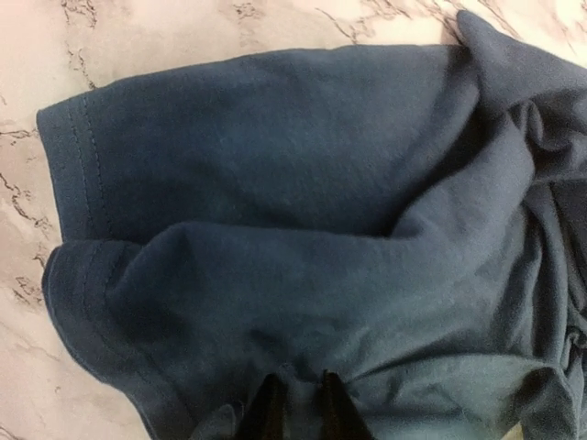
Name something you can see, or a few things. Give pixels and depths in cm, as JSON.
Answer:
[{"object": "shirt", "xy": [303, 202], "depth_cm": 9.7}]

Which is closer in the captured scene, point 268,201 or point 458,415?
point 268,201

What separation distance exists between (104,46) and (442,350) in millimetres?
176

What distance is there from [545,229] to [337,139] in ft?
0.362

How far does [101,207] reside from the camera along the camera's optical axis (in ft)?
0.280

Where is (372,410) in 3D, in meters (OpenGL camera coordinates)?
(0.029, -0.072, -0.104)

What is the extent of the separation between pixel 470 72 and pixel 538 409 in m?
0.187

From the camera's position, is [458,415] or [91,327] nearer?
[91,327]

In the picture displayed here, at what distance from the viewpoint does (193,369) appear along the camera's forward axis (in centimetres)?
9.3

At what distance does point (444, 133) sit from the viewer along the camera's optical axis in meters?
0.096

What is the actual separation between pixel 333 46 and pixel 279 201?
0.058 meters

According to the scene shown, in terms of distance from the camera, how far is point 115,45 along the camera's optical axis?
7.9 cm

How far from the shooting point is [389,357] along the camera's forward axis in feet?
0.364

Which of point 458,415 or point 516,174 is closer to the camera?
point 516,174

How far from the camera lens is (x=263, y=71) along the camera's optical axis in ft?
0.294

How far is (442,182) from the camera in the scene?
0.086 metres

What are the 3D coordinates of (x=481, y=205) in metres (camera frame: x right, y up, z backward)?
(0.054, 0.006, -0.081)

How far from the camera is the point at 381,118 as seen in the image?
0.097 metres
